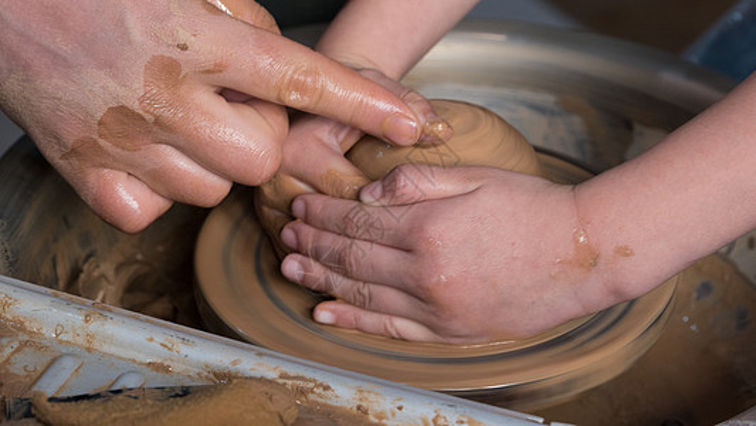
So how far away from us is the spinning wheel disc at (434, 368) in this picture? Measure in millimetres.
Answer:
508
